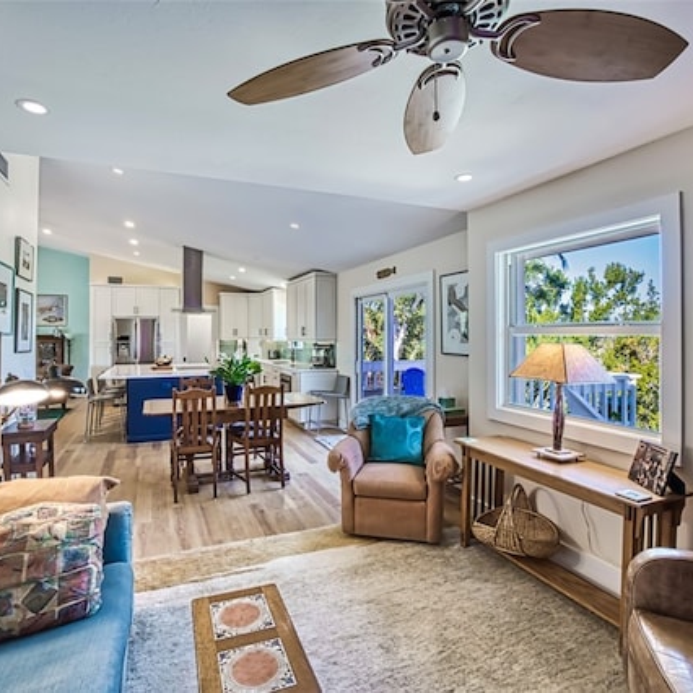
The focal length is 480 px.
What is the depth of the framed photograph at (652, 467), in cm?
218.8
